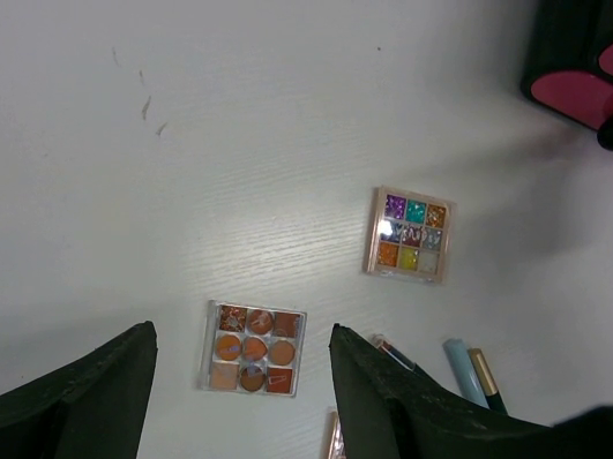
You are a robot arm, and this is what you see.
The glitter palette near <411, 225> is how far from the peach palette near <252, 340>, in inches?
6
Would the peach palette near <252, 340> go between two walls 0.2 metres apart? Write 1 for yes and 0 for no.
1
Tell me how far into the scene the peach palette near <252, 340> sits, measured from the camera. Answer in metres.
0.33
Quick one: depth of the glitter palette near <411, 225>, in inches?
14
